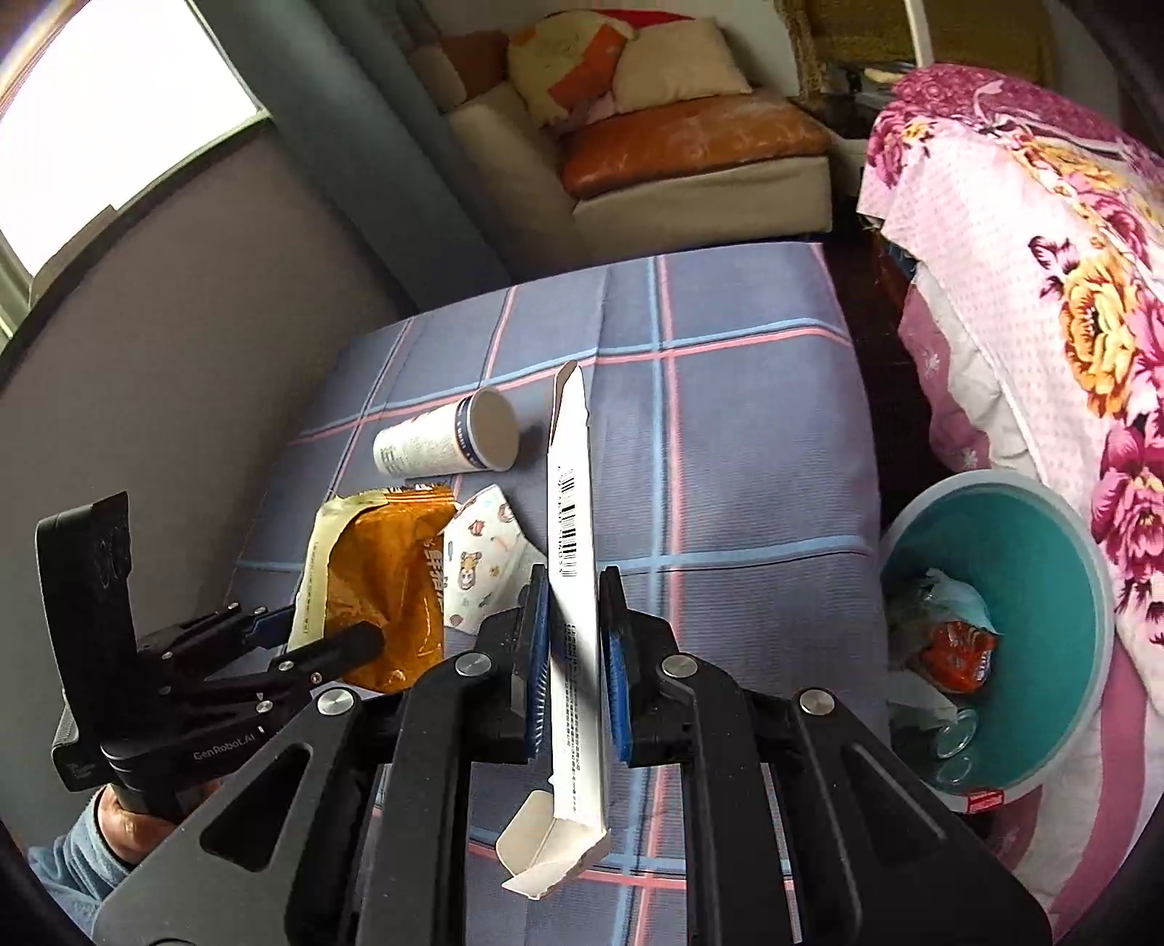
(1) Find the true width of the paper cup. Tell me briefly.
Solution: 47mm, roughly.
